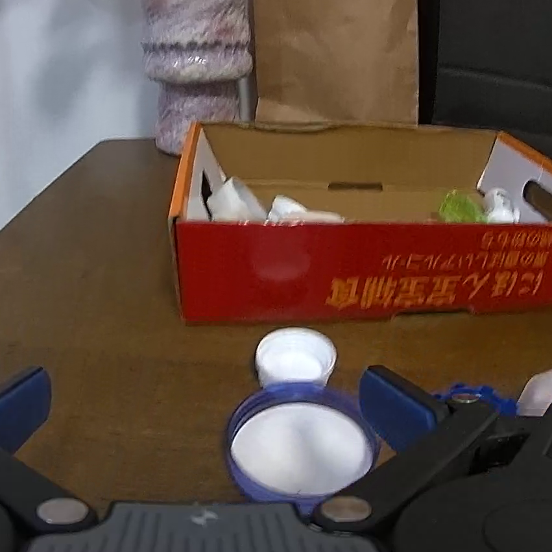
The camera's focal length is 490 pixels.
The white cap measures 4.3 centimeters across.
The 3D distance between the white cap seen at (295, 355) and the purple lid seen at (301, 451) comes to 5.4 centimeters.
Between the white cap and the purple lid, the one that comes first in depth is the purple lid.
